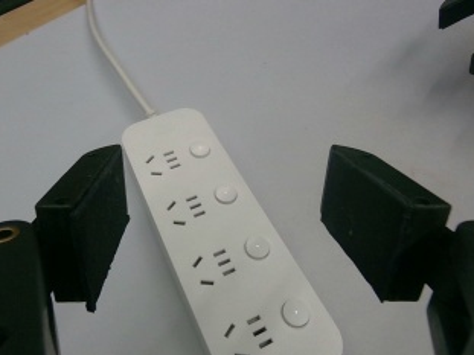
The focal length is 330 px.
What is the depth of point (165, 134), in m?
0.253
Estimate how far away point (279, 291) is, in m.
0.187
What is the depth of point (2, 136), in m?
0.298
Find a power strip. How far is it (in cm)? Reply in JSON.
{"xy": [264, 323], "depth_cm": 17.7}
